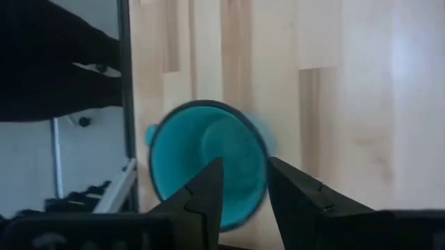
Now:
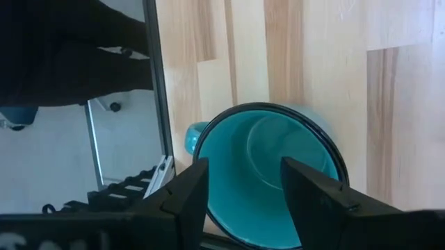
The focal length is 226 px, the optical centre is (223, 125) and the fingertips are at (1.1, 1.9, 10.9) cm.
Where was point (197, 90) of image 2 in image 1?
[162, 98]
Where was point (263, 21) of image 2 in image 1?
[219, 42]
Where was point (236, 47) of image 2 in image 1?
[196, 62]
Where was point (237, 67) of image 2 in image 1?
[197, 78]
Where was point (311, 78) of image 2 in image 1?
[257, 89]
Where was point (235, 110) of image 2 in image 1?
[191, 104]
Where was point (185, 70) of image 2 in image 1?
[151, 80]
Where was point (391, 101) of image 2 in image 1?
[317, 109]
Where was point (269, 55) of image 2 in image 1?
[224, 70]
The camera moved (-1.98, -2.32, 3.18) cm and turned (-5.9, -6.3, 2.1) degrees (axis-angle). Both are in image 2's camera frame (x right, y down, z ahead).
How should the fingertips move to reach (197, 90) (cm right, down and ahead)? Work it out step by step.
In image 1: (162, 98)
Lens distortion: small
Corrected for the turn = (162, 98) rotated by (5.9, 6.3, -2.1) degrees = (186, 77)
Shift in y = 77 − 90 = -13 px
Pixels from centre = 77 − 125 = -48 px
Depth = (focal length × move down − pixels from centre × move ahead) ÷ shift = (226 × (-2.32) − (-48) × 3.18) ÷ (-13) = (-524.32 − (-152.64)) ÷ (-13) = -371.68 ÷ (-13) = 28.6 cm
Right of the camera = (x − centre x) × depth ÷ focal length = (197 − 223) × 28.6 ÷ 226 = -3.3 cm
Down from the camera = (y − centre y) × depth ÷ focal length = (90 − 125) × 28.6 ÷ 226 = -4.4 cm
From the fingertips = (right, down, depth) − fingertips = (-3.3, -4.4, 28.6) − (1.1, 1.9, 10.9) = (-4.4, -6.3, 17.7) cm
Is that point where the fingertips would close? no
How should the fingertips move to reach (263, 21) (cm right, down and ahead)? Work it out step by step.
In image 1: (219, 42)
Lens distortion: small
Corrected for the turn = (219, 42) rotated by (5.9, 6.3, -2.1) degrees = (241, 14)
Shift in x = 241 − 263 = -22 px
Pixels from centre = 241 − 223 = 18 px
Depth = (focal length × move right − pixels from centre × move ahead) ÷ shift = (226 × (-1.98) − 18 × 3.18) ÷ (-22) = (-447.48 − 57.24) ÷ (-22) = -504.72 ÷ (-22) = 22.9 cm
Right of the camera ≈ 4.1 cm
Down from the camera ≈ -10.7 cm
From the fingertips = (right, down, depth) − fingertips = (4.1, -10.7, 22.9) − (1.1, 1.9, 10.9) = (3.0, -12.6, 12.0) cm
Is that point where the fingertips would close? no
